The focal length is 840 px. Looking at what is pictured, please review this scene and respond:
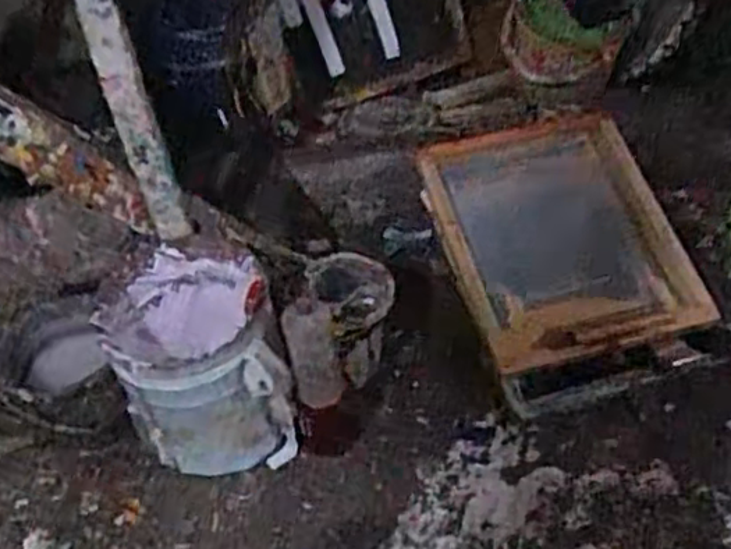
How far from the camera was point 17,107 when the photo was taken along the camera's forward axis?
4.212 feet

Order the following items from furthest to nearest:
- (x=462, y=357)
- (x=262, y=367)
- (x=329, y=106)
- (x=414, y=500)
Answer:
(x=329, y=106) → (x=462, y=357) → (x=414, y=500) → (x=262, y=367)

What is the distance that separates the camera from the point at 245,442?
5.037ft

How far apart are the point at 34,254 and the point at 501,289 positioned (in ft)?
3.285

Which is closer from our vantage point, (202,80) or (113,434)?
(113,434)

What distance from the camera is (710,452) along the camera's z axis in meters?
1.496

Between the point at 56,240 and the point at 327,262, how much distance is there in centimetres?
61.1

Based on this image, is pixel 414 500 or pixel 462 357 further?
pixel 462 357

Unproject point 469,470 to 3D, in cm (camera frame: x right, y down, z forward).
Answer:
(19.2, 36.0, 153.8)

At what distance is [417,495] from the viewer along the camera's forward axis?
150.7 centimetres

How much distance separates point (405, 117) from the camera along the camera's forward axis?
6.559ft

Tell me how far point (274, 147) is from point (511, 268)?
567 millimetres

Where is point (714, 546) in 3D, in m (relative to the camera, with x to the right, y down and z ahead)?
(0.583, 0.454, 1.389)

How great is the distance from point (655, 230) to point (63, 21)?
1.193m

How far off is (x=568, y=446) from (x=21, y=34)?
1.147 metres

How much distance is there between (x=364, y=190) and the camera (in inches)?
71.30

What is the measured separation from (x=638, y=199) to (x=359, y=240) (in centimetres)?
60.8

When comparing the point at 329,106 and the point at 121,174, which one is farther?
the point at 329,106

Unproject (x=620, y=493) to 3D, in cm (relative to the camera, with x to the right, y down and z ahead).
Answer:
(45.1, 38.8, 147.5)

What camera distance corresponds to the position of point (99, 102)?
128.6 centimetres

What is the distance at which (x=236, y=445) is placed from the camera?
5.017ft

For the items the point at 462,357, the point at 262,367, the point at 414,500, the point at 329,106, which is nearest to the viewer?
the point at 262,367

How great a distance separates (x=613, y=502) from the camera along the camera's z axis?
1468mm
